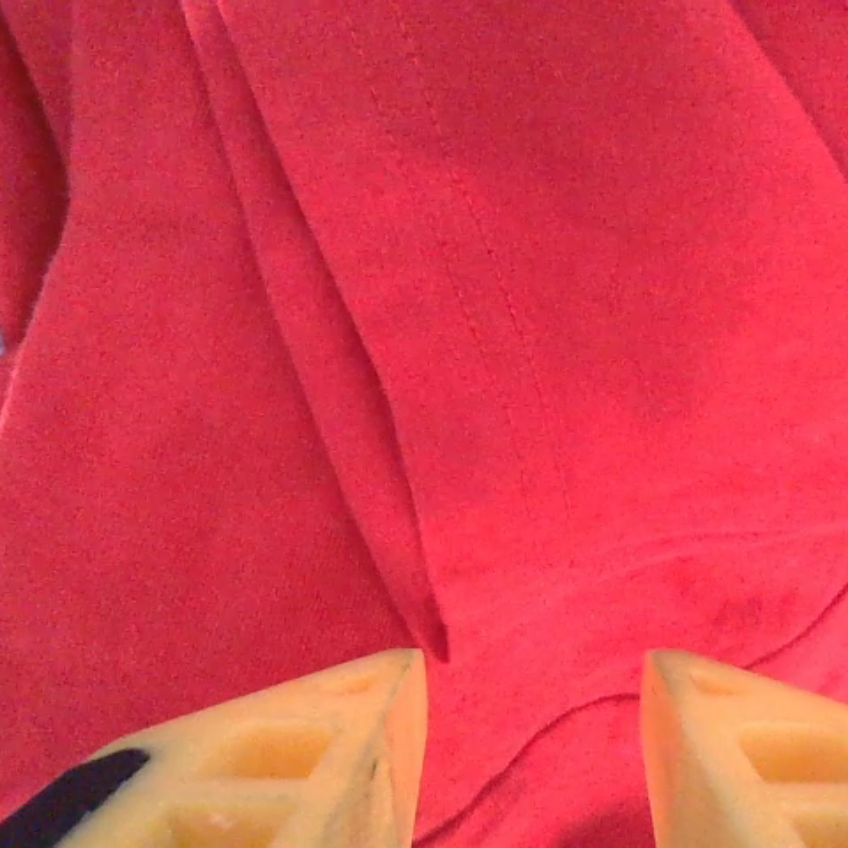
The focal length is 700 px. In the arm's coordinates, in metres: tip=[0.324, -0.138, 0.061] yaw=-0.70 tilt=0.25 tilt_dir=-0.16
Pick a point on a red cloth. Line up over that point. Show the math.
Red cloth: pixel (534, 343)
Where the gripper would land: (501, 543)
Gap right in the picture ≈ 0.006 m
Gap up in the picture ≈ 0.034 m
Picture right, in the arm's axes = (cos(yaw), sin(yaw)) = (cos(-0.70), sin(-0.70)) = (0.765, -0.644)
Picture up, in the arm's axes = (-sin(yaw), cos(yaw)) = (0.644, 0.765)
Move = gap right × picture right + gap up × picture up = 0.006 × (0.765, -0.644) + 0.034 × (0.644, 0.765) = (0.026, 0.022) m
New position = tip + move = (0.324, -0.138) + (0.026, 0.022) = (0.350, -0.116) m
Length of the move = √(0.026² + 0.022²) = 0.034 m
Lined up before the move (within 0.02 m)? 0.034 ≥ 0.02, so no
